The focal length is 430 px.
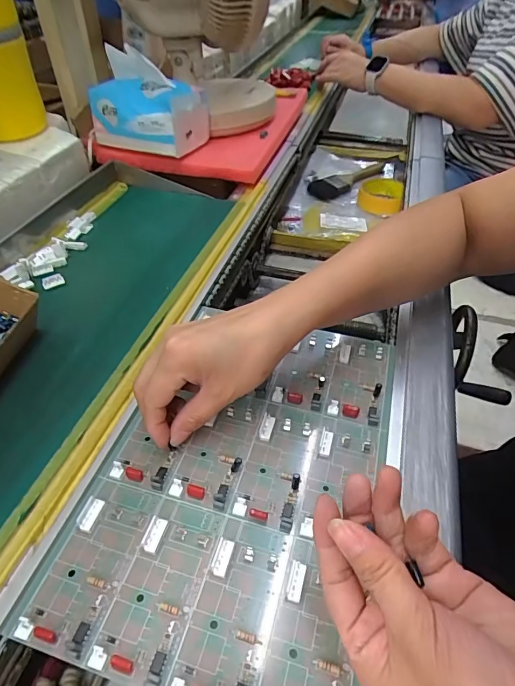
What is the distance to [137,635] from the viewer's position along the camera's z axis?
0.230 meters

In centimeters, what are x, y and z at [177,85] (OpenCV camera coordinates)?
(-10.2, -32.9, 54.7)

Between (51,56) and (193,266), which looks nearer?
(193,266)

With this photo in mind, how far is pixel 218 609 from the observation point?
0.786ft

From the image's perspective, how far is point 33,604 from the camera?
0.784ft

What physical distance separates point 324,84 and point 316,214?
1.095 ft

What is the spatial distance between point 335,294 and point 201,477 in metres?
0.160

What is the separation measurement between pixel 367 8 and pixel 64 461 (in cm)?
160.2

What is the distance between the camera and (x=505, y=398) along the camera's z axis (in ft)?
1.610

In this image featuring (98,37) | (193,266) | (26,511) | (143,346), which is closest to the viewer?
(26,511)

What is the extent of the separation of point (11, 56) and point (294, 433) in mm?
530

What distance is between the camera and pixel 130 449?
0.312 meters

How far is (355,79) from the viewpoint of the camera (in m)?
0.801

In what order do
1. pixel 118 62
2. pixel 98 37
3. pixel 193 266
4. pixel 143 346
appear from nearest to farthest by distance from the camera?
pixel 143 346, pixel 193 266, pixel 118 62, pixel 98 37

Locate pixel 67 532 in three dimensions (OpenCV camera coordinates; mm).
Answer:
(-119, 118, 268)

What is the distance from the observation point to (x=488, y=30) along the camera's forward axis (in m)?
0.859

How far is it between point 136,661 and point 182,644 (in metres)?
0.024

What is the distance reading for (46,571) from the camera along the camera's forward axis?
252 mm

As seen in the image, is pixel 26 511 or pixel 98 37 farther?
pixel 98 37

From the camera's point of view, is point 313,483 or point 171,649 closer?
point 171,649

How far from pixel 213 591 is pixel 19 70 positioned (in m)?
0.592

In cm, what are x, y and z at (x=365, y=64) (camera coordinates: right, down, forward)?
(20.4, -52.8, 81.0)

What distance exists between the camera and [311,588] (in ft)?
0.813
